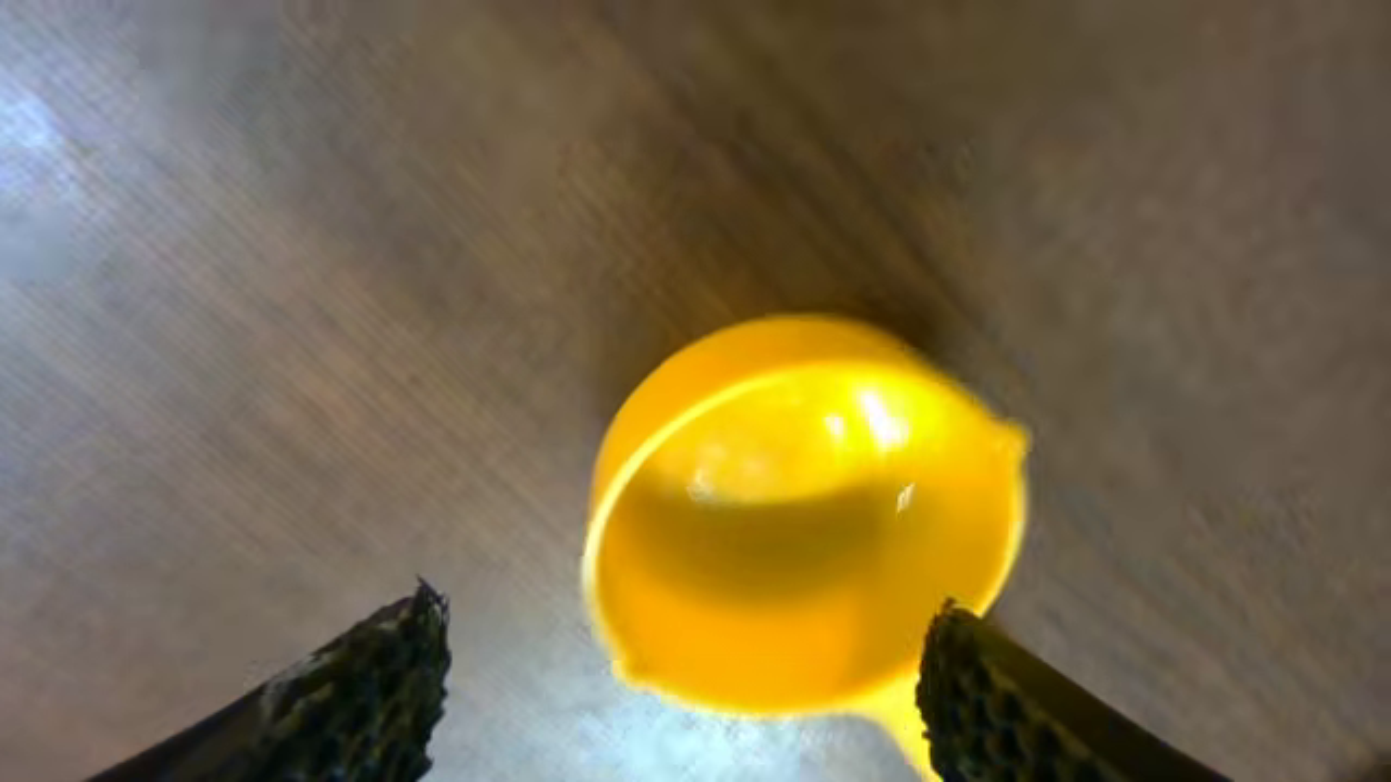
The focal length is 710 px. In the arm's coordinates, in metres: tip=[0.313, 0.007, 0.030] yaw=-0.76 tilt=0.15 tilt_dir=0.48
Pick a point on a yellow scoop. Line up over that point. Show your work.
Yellow scoop: pixel (805, 522)
Spot straight below the gripper: (682, 525)
Gap right in the image ≈ 0.023 m
Gap up in the image ≈ -0.002 m
Image right, in the arm's axes = (cos(yaw), sin(yaw)) = (cos(-0.76), sin(-0.76)) = (0.725, -0.689)
Image up, in the arm's axes = (-sin(yaw), cos(yaw)) = (0.689, 0.725)
Move = gap right * image right + gap up * image up = 0.023 * (0.725, -0.689) + (-0.002) * (0.689, 0.725) = (0.015, -0.017) m
New position = tip + move = (0.313, 0.007) + (0.015, -0.017) = (0.328, -0.010) m
Distance to move = sqrt(0.015^2 + (-0.017)^2) = 0.023 m
Lined up before moving (within 0.02 m)? 0.023 >= 0.02, so no
